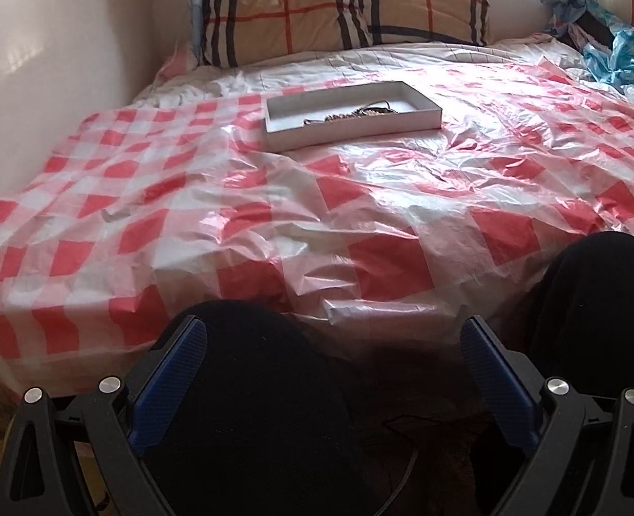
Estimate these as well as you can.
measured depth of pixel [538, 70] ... 66.5 centimetres
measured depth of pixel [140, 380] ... 7.7 centimetres
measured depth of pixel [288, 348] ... 21.4 centimetres
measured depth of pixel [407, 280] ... 23.5 centimetres
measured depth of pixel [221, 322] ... 21.7 centimetres
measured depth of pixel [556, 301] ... 18.1 centimetres
